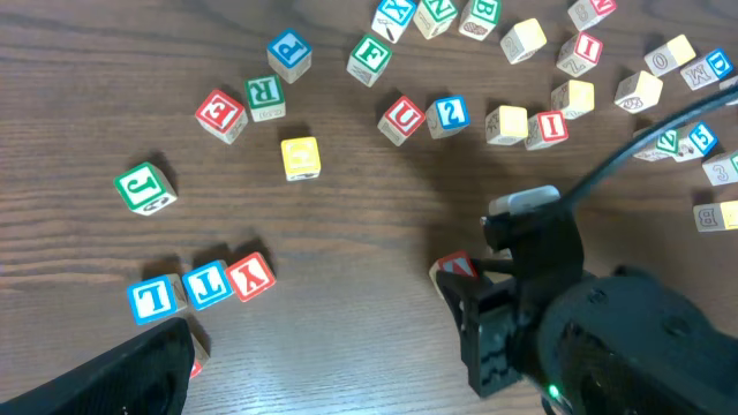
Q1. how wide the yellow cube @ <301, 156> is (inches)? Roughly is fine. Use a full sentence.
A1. Side to side, the width of the yellow cube @ <301, 156> is about 1in.

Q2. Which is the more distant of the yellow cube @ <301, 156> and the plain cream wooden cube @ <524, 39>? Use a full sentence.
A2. Between the yellow cube @ <301, 156> and the plain cream wooden cube @ <524, 39>, the more distant from the lens is the plain cream wooden cube.

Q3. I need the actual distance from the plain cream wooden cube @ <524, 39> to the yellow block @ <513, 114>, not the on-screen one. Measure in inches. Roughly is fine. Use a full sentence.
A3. A string stretched from the plain cream wooden cube @ <524, 39> to the yellow block @ <513, 114> would measure 3in.

